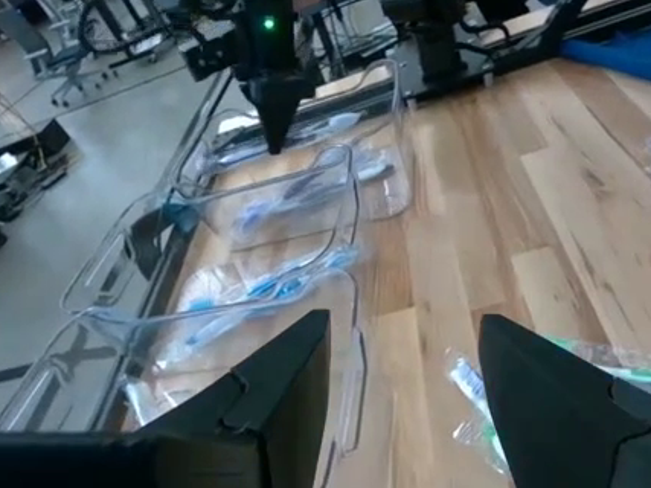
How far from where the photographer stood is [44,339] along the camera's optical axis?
2.39 m

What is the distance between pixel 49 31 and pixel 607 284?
6.17 m

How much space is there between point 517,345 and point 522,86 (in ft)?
2.04

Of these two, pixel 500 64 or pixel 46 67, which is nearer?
pixel 500 64

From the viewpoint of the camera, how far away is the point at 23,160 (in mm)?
3932

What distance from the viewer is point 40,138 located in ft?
13.26

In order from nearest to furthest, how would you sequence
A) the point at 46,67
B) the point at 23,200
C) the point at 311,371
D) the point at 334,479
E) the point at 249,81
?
the point at 311,371 → the point at 334,479 → the point at 249,81 → the point at 23,200 → the point at 46,67

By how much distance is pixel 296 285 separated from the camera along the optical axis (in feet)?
1.59

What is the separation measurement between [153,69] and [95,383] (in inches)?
206.26

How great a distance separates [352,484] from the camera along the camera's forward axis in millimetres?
318

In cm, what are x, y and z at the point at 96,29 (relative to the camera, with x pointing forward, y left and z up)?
(541.5, 238.7, 224.7)

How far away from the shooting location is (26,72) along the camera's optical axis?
5278 millimetres

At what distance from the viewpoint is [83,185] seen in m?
3.69

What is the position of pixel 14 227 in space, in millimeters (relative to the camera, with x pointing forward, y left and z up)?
(3586, 2149, 107)

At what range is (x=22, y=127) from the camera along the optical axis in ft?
13.73

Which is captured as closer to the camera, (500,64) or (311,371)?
(311,371)

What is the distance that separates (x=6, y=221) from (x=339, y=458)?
13.295 ft

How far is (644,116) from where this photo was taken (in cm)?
48.0

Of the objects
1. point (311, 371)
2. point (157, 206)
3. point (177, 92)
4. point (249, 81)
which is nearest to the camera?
point (311, 371)

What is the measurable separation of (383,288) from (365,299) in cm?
1.9

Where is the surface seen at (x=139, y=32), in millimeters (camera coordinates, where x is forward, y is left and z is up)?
(5489, 1976, 2257)

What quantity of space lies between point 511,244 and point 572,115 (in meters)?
0.21

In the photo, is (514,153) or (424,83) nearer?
(514,153)
